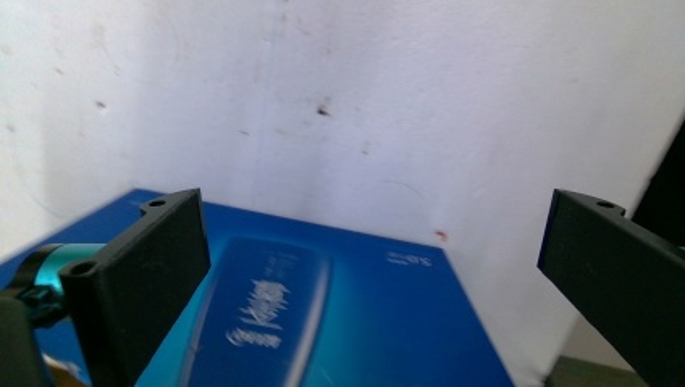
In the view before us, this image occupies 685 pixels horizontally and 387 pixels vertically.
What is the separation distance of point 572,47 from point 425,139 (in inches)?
4.49

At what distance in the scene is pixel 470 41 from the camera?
23.3 cm

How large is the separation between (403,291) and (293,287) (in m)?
0.068

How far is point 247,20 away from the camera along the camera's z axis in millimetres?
226

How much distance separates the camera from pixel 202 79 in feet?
0.780

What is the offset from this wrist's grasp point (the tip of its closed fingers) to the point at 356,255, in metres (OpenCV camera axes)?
(0.000, 0.035, 0.127)

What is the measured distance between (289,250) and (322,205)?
5.6cm

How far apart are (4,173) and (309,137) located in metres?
0.228

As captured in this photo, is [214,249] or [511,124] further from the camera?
[511,124]

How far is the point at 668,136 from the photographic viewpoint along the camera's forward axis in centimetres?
25.8

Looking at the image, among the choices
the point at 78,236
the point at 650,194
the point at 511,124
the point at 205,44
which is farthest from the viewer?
the point at 650,194

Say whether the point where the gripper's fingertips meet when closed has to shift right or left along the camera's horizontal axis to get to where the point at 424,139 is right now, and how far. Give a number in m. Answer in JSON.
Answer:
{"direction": "right", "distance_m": 0.049}

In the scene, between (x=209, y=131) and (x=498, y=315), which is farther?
(x=498, y=315)

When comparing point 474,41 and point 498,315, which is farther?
point 498,315

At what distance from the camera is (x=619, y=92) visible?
0.808 feet

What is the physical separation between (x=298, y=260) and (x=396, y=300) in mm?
64

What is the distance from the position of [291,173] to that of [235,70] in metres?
0.081

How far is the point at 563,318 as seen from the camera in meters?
0.314

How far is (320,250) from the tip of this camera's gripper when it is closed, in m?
0.128

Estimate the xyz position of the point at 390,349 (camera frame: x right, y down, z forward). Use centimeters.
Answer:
(2.3, 7.4, 16.6)

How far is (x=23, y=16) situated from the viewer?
0.732ft

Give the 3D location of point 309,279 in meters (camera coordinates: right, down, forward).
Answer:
(-0.019, 0.049, 0.201)

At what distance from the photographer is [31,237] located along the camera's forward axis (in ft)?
0.902

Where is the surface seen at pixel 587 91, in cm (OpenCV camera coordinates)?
(17.3, -7.3, 24.5)

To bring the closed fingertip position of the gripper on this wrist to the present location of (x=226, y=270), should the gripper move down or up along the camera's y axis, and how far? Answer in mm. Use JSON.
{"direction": "down", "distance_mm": 34}

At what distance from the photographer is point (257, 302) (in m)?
0.174

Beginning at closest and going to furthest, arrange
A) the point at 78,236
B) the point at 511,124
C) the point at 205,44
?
the point at 78,236, the point at 205,44, the point at 511,124
